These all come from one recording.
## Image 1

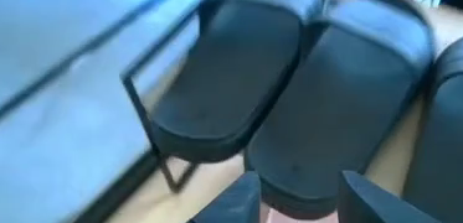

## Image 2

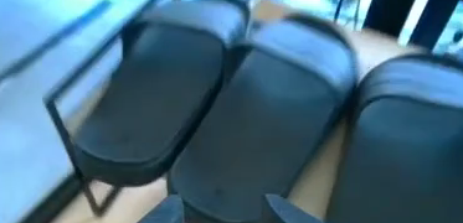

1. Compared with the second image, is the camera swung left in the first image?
Yes
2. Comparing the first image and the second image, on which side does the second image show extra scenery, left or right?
Right
